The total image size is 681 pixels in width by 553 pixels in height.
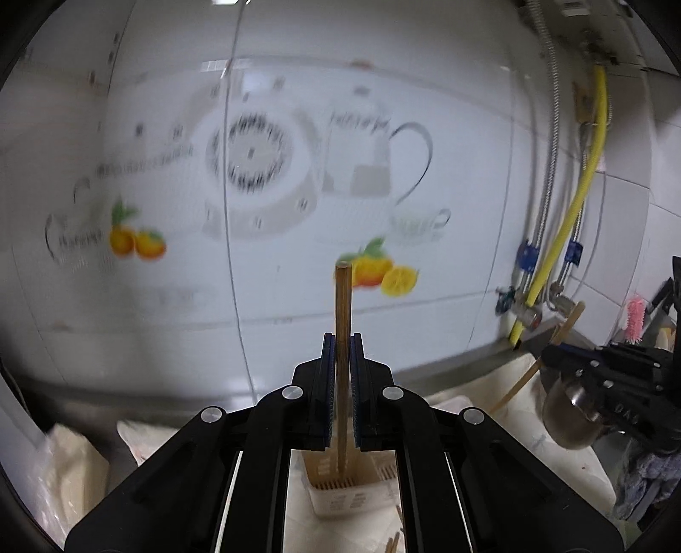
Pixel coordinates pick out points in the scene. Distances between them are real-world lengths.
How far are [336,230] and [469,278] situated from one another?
0.198 meters

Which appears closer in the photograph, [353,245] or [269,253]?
[269,253]

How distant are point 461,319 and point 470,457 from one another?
1.094ft

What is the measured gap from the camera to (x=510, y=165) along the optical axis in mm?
271

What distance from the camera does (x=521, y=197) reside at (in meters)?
0.297

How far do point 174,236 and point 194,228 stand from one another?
0.85 inches

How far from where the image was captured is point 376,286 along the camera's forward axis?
0.924 ft

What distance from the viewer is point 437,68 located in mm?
199

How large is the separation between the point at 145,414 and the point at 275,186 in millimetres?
316

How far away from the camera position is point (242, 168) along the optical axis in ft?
0.641

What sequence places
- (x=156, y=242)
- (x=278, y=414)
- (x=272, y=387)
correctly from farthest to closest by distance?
(x=272, y=387) → (x=156, y=242) → (x=278, y=414)

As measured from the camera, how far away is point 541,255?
1.159 feet

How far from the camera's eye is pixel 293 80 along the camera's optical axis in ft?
0.575

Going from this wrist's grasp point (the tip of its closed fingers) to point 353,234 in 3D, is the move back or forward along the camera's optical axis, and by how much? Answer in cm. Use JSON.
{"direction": "forward", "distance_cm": 11.9}

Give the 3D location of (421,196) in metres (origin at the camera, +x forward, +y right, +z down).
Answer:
(0.254, 0.081, -0.081)

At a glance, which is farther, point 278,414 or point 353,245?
point 353,245

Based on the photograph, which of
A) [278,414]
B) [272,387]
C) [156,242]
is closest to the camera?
[278,414]

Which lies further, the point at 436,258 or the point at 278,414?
the point at 436,258

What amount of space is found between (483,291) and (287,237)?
28.3 centimetres

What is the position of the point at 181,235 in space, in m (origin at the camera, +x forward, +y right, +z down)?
(0.199, -0.144, -0.035)

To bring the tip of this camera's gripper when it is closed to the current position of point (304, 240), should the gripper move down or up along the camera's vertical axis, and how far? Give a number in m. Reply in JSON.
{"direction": "up", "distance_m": 0.066}

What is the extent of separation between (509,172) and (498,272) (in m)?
0.146

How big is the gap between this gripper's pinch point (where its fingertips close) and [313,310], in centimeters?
14.3

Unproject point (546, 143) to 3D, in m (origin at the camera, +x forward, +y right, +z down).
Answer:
(0.276, 0.315, -0.204)

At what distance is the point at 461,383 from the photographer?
377mm

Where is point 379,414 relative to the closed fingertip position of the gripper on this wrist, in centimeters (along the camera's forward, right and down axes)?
(-5.8, 1.2, 0.8)

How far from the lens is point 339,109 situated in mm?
197
